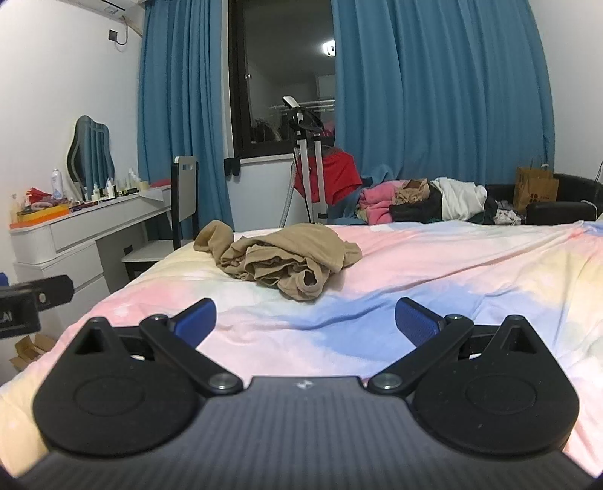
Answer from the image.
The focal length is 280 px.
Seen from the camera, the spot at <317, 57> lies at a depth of 1.688 m.
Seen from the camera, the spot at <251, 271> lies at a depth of 0.488 m.
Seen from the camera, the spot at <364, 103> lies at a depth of 1.538 m.
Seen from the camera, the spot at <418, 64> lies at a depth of 1.426 m.
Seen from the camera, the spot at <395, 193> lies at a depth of 1.483 m.
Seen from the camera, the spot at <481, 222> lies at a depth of 1.108 m.
